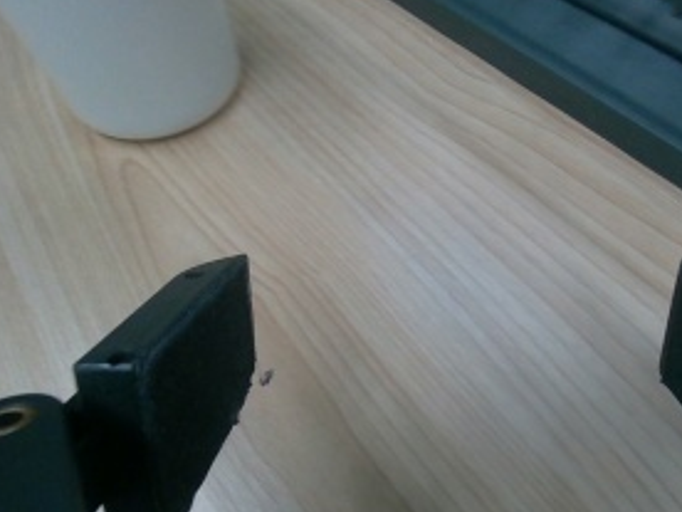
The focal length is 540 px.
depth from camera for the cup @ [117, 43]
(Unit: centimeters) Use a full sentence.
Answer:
As far as I can tell, the cup @ [117, 43] is 17.3cm from the camera.
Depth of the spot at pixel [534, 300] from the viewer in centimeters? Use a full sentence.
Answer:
In camera coordinates, the spot at pixel [534, 300] has a depth of 15.3cm.
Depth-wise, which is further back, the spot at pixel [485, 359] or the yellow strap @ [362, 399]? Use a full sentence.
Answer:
The camera can't see the yellow strap from here.
